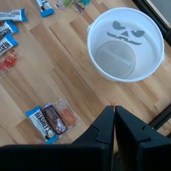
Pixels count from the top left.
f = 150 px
(1) Aligning with the white cup at (126, 44). Lateral correction? Vertical correction? A rough figure will do.
Solution: Move 0.05 m to the right and 0.02 m up.
